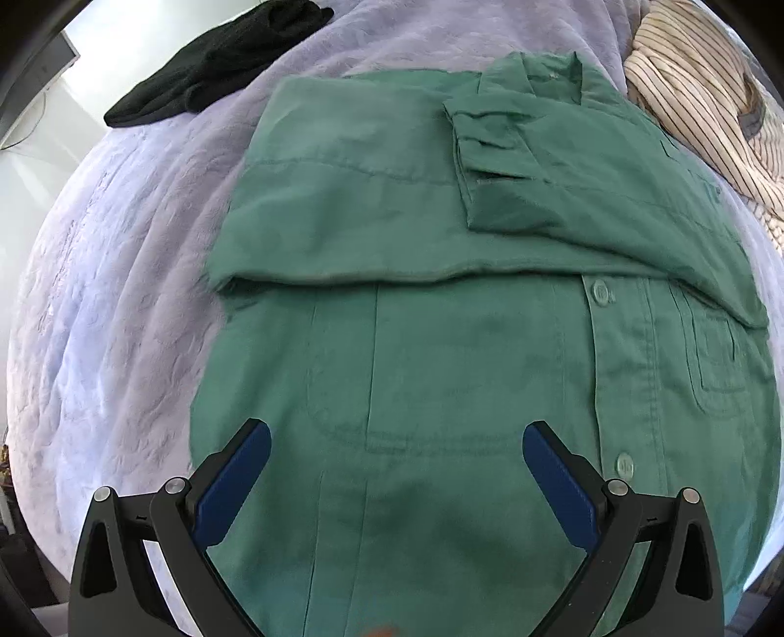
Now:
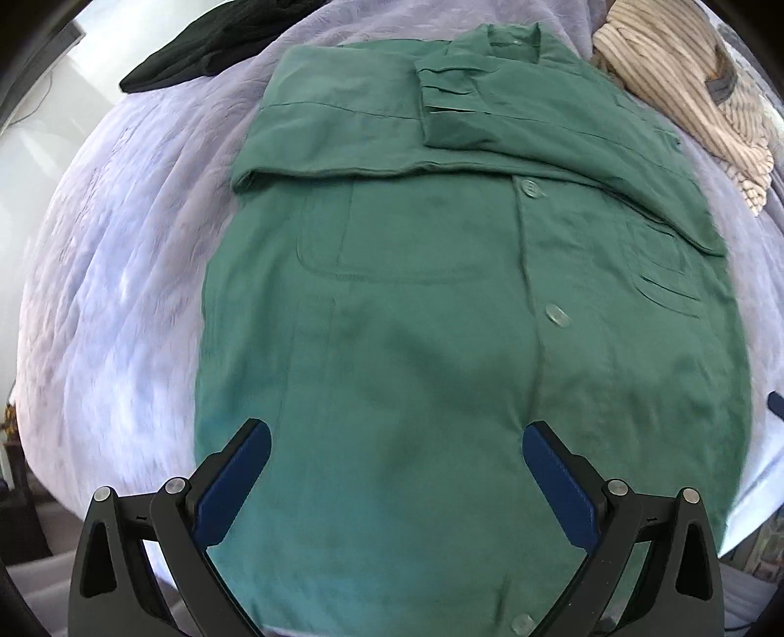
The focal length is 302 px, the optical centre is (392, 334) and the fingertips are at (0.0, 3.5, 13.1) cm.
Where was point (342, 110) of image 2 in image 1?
[354, 172]
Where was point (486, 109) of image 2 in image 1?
[543, 174]
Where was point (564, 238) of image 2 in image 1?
[635, 359]
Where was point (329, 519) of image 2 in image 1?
out of view
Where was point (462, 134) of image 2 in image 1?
[517, 213]
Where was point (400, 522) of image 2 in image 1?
out of view
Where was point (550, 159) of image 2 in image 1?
[620, 248]
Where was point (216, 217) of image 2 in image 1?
[196, 325]
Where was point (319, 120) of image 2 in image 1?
[323, 187]
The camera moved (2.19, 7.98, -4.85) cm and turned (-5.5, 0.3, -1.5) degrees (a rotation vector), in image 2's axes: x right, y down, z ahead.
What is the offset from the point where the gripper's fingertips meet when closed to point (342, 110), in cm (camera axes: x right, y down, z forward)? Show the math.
Match in image 1: (354, 172)
Lens distortion: too large to triangulate
Depth by eye ≈ 21.8 cm
Right of the camera ≈ -4.5 cm
Down from the camera ≈ -20.4 cm
Offset = (right, down, depth) − fingertips = (-4.5, -20.4, 21.8) − (0.0, 3.5, 13.1) = (-4.5, -23.9, 8.7) cm
Would the fingertips close on that exact spot? no
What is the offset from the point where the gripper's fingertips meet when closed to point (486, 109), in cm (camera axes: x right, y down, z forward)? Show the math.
Match in image 1: (543, 174)
Lens distortion: significant, but it mostly cancels in the depth
With the camera's turn undone = (543, 174) rotated by (5.5, -0.3, 1.5) degrees = (554, 140)
Shift in x = 554 − 486 = 68 px
Pixels from centre = 554 − 392 = 162 px
Depth = (focal length × move right − pixels from centre × move ahead) / shift = (302 × 2.19 − 162 × (-4.85)) / 68 = (661.38 − (-785.7)) / 68 = 1447.08 / 68 = 21.3 cm
Right of the camera ≈ 8.8 cm
Down from the camera ≈ -20.9 cm
Offset = (right, down, depth) − fingertips = (8.8, -20.9, 21.3) − (0.0, 3.5, 13.1) = (8.8, -24.4, 8.2) cm
Would the fingertips close on that exact spot? no
